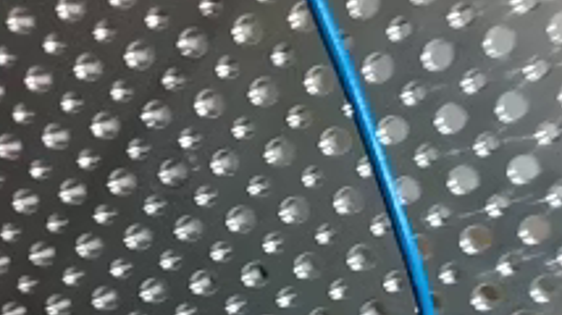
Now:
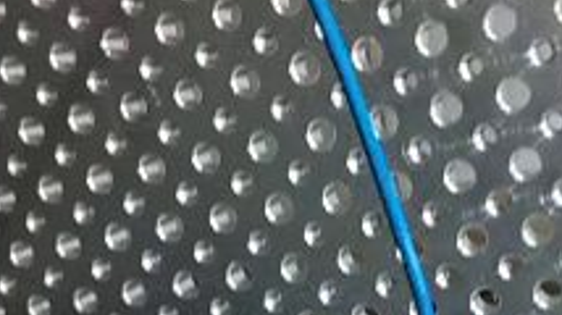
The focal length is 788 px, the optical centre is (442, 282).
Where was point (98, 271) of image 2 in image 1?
[118, 271]
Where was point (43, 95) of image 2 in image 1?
[68, 102]
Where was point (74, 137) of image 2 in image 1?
[97, 143]
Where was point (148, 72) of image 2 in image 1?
[170, 82]
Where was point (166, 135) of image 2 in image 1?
[188, 141]
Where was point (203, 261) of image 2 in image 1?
[221, 260]
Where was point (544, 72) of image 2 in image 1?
[540, 86]
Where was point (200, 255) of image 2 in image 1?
[218, 255]
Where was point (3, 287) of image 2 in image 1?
[24, 286]
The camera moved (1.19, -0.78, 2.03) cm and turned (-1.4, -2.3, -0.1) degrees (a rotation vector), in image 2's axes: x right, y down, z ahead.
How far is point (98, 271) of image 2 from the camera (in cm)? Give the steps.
Match in image 1: (118, 271)
Lens distortion: small
Corrected for the turn = (118, 271) rotated by (1.4, 2.3, 0.1) degrees = (154, 252)
Disparity in x = 154 - 98 = 56 px
Pixels from centre = 154 - 442 = -288 px
Depth = (focal length · move right - pixels from centre · move ahead) / disparity = (788 · 1.19 - (-288) · 2.03) / 56 = (937.72 - (-584.64)) / 56 = 1522.36 / 56 = 27.2 cm
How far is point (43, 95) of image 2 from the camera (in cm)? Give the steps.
Match in image 1: (68, 102)
Lens distortion: small
Corrected for the turn = (68, 102) rotated by (1.4, 2.3, 0.1) degrees = (104, 84)
Disparity in x = 104 - 43 = 61 px
Pixels from centre = 104 - 442 = -338 px
Depth = (focal length · move right - pixels from centre · move ahead) / disparity = (788 · 1.19 - (-338) · 2.03) / 61 = (937.72 - (-686.14)) / 61 = 1623.86 / 61 = 26.6 cm
